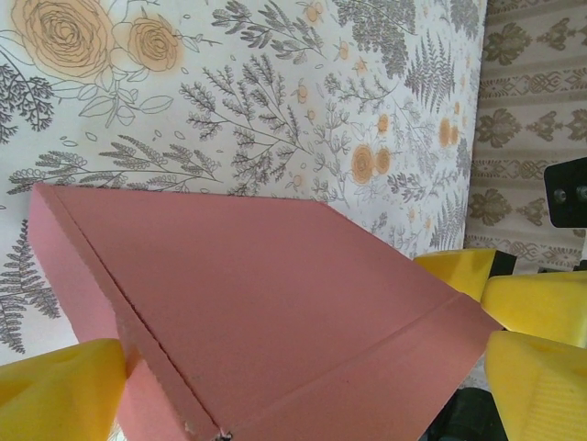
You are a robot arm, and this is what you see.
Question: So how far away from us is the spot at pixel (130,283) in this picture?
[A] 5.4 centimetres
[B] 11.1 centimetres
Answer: [B] 11.1 centimetres

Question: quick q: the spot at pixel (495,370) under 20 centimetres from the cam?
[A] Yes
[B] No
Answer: [A] Yes

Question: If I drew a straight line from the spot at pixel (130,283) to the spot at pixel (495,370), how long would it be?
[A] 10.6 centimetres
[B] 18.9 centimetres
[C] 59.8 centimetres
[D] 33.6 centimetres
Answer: [A] 10.6 centimetres

